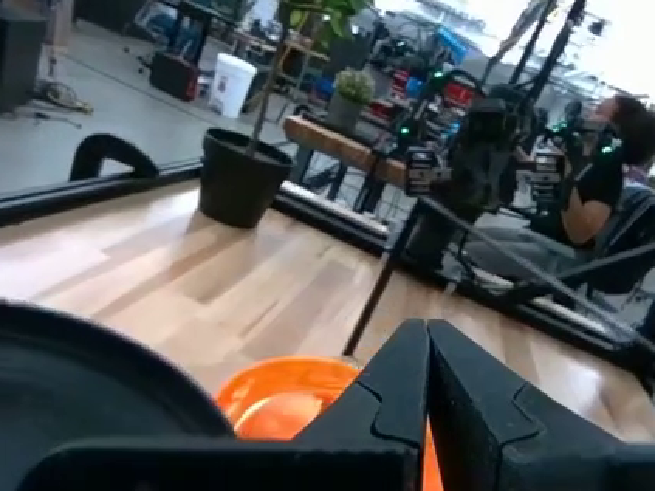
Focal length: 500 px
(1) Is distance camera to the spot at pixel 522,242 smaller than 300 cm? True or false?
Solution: True.
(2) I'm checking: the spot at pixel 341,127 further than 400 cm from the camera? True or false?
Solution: False.
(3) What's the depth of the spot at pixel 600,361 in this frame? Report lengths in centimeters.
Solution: Roughly 71.4 cm from the viewpoint.
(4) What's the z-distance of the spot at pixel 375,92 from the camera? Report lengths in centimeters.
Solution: Looks like 229.5 cm.
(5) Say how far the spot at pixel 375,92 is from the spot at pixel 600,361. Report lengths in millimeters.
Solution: Straight line: 1818 mm.
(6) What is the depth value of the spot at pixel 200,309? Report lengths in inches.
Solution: Somewhere near 18.4 in.
